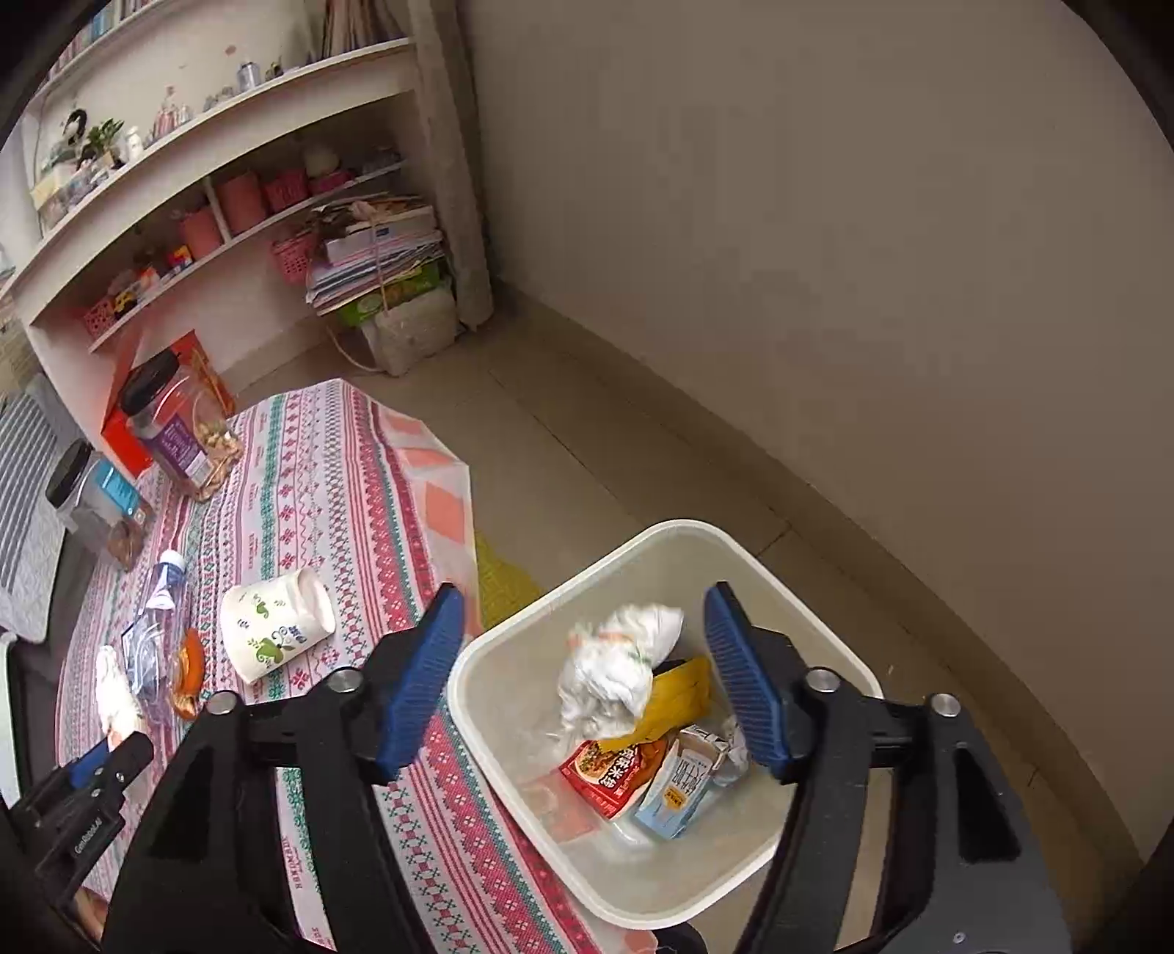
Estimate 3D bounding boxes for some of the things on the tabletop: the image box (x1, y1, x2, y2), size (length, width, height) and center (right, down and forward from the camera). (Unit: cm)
1. white paper cup: [220, 568, 336, 683], [9.2, 6.6, 5.0], [-22.7, 11.6, 26.4] cm

